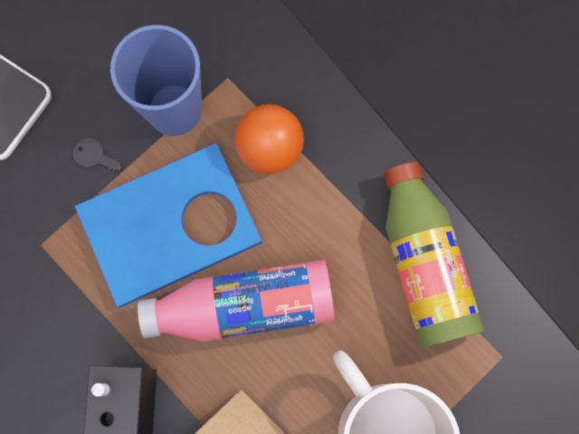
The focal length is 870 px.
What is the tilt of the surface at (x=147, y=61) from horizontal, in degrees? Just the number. 84
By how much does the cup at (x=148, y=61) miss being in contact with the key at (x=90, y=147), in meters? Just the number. 0.042
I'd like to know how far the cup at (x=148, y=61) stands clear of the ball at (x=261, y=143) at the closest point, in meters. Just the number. 0.035
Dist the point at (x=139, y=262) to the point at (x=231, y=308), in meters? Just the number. 0.097
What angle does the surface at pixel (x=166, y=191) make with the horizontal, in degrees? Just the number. 0
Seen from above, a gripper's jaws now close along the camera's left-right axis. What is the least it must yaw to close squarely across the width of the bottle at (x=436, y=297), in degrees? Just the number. 10
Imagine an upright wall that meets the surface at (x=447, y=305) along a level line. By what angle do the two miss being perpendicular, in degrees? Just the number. 1
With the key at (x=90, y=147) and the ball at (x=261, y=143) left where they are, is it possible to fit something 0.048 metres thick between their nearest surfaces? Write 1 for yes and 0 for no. 1
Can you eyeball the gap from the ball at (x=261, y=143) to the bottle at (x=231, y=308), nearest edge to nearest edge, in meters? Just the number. 0.076
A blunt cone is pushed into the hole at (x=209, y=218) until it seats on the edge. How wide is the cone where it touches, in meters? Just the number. 0.046
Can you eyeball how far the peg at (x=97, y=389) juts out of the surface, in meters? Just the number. 0.019
